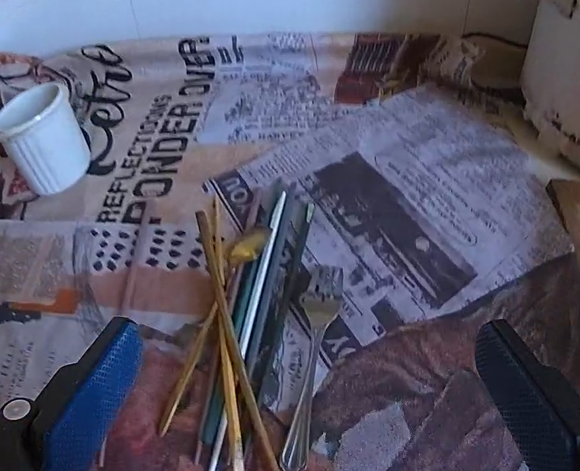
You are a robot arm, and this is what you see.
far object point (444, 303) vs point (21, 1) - point (21, 1)
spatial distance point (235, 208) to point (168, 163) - 100mm
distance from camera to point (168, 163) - 403mm
